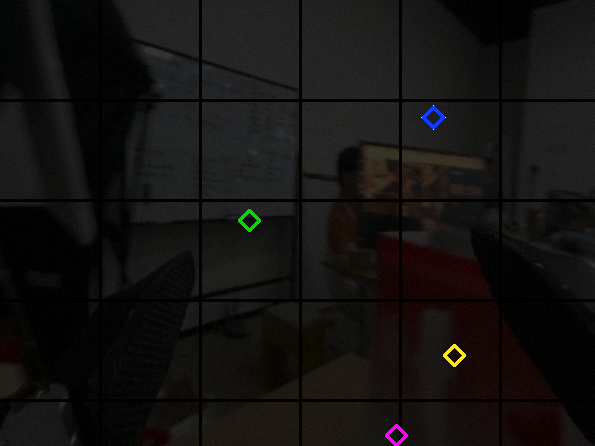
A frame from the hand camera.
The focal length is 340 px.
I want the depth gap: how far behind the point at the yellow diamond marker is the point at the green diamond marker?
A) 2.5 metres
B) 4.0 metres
A
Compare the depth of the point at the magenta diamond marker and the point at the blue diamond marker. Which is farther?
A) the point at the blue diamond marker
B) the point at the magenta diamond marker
A
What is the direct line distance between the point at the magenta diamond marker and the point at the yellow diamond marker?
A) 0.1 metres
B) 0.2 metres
A
